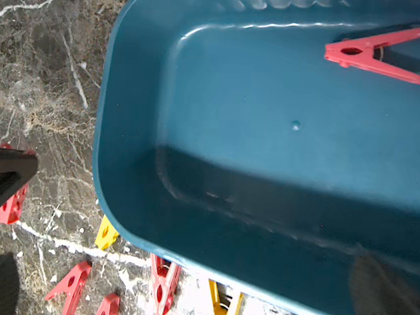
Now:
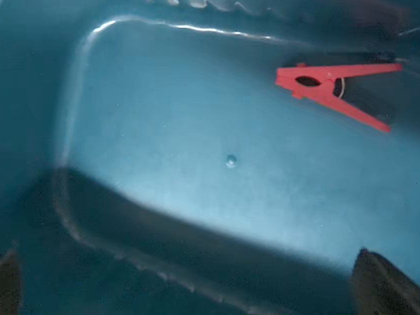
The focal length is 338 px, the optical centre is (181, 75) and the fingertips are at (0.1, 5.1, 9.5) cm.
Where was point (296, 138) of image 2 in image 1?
[347, 101]
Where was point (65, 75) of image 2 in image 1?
[162, 75]
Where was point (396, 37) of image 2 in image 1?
out of view
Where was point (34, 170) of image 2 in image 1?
[142, 148]
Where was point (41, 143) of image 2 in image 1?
[147, 128]
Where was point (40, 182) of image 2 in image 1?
[147, 157]
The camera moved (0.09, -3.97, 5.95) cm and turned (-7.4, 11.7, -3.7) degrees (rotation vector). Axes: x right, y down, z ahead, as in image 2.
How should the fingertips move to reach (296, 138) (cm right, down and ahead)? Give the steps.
In image 1: (347, 101)
Lens distortion: small
Without the rotation = (347, 101) rotated by (7.4, -11.7, 3.7) degrees = (267, 65)
Shift in y = 65 - 138 = -73 px
Pixels from centre = 65 - 75 = -10 px
Depth = (focal length × move down - pixels from centre × move ahead) / shift = (338 × (-3.97) - (-10) × 5.95) / (-73) = (-1341.86 - (-59.5)) / (-73) = -1282.36 / (-73) = 17.6 cm
Right of the camera ≈ 6.0 cm
Down from the camera ≈ 3.0 cm
Offset = (right, down, depth) - fingertips = (6.0, 3.0, 17.6) - (0.1, 5.1, 9.5) = (5.9, -2.1, 8.1) cm
Between the fingers? no
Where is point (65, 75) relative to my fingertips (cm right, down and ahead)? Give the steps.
In image 1: (162, 75)
Lens distortion: small
Without the rotation = (162, 75) rotated by (7.4, -11.7, 3.7) degrees = (92, 27)
Shift in y = 27 - 75 = -48 px
Pixels from centre = 27 - 75 = -48 px
Depth = (focal length × move down - pixels from centre × move ahead) / shift = (338 × (-3.97) - (-48) × 5.95) / (-48) = (-1341.86 - (-285.6)) / (-48) = -1056.26 / (-48) = 22.0 cm
Right of the camera = (x - centre x) × depth / focal length = (65 - 181) × 22.0 / 338 = -7.6 cm
Down from the camera = (y - centre y) × depth / focal length = (75 - 75) × 22.0 / 338 = 0.0 cm
Offset = (right, down, depth) - fingertips = (-7.6, 0.0, 22.0) - (0.1, 5.1, 9.5) = (-7.7, -5.1, 12.5) cm
Between the fingers? no
